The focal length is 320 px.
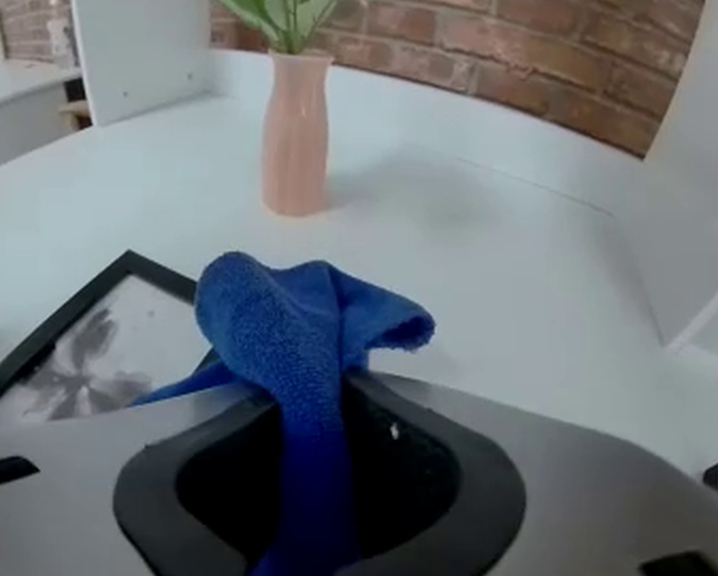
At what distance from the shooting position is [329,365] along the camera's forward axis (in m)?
0.098

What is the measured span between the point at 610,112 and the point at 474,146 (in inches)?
8.43

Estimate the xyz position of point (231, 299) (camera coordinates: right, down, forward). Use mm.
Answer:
(-44, 5, 108)

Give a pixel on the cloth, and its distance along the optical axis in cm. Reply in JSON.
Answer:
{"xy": [292, 342], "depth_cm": 9.9}

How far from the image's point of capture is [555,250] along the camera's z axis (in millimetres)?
292

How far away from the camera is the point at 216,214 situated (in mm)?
248

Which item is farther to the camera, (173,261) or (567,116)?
(567,116)

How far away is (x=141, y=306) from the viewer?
0.167m

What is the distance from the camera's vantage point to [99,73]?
0.283 metres

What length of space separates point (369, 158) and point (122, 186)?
274 millimetres

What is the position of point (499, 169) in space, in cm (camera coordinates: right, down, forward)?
(19.2, -15.1, 39.7)

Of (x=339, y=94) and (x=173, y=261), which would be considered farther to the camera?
(x=339, y=94)

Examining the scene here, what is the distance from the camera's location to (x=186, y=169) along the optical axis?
28.6cm

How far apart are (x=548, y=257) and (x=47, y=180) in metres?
0.513

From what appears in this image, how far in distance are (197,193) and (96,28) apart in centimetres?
29.5

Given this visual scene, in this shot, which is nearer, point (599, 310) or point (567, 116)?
point (599, 310)

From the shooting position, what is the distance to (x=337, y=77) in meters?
0.390

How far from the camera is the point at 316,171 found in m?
0.240
